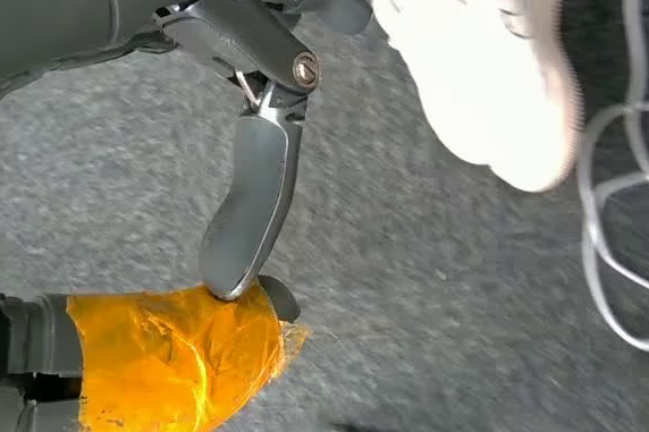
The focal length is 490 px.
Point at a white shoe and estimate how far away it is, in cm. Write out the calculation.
Pixel: (473, 35)
Edge pixels: (407, 64), (562, 47)
Apparent span = √((562 - 407)² + (64 - 47)²) = 156 px
Real span ≈ 15.6 cm
Distance = focal length × real span / apparent span = 490 × 15.6 / 156 = 49.0 cm
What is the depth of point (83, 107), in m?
1.004
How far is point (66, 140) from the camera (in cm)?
101.5
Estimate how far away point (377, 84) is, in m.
0.693
